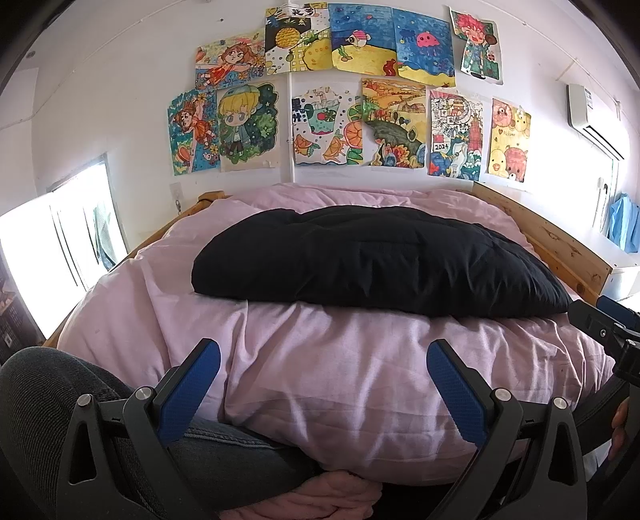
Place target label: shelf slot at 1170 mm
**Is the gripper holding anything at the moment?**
No, its jaws are open with nothing held between them.

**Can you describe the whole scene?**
A puffy black item lies across pink bedding on a bed with a wooden frame. Colourful pictures are stuck to the white wall behind it, with a bright window on the left and a white air conditioner on the right. Two gripper jaws with blue pads and part of a person's leg in dark jeans are in the foreground.

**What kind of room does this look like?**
A bedroom

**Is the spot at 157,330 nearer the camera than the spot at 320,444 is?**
no

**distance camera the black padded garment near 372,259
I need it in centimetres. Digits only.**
23.6

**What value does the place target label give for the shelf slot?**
1170 mm

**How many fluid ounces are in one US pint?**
16 fluid ounces

